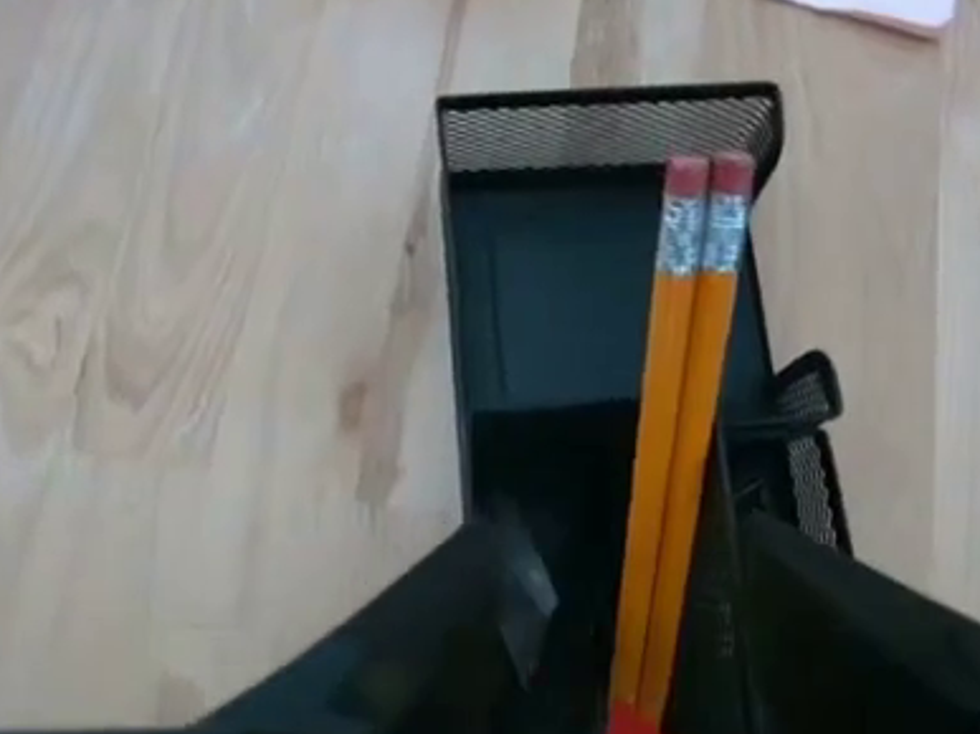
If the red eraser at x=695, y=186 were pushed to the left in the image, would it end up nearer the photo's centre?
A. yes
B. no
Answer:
A
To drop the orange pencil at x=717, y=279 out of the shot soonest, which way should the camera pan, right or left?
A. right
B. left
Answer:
B
